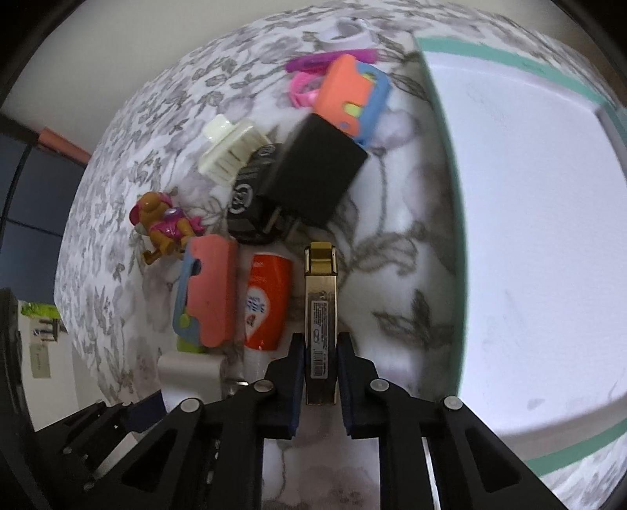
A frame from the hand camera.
**What distance separates the slim gold box located at x=321, y=309 from the camera (mm)? Tell me briefly.**
I'd estimate 112 millimetres.

**what is distance between the slim gold box located at x=321, y=309 and the point at x=438, y=209
In mm, please. Tell me briefly.**
About 84 millimetres.

**Report the point-to-point distance between the point at x=337, y=250 and the point at x=158, y=337. In mm, please. Tell me briefly.**
It's about 170 millimetres.

**What's the depth of the point at x=158, y=337 in this frame (mm)? Tell me briefly.**
Estimated at 173 millimetres.

**Give me the range from the camera to the point at x=205, y=275. In mm, please. Tell me briefly.**
Depth: 138 millimetres.

**Which is closer to the camera if you compare the point at x=438, y=209 and the point at x=178, y=316? Tell me briefly.**
The point at x=438, y=209 is nearer the lens.

**How far is the point at x=285, y=450 from me, looking through this camera (mm)? Tell me briefly.**
It's about 124 millimetres away.

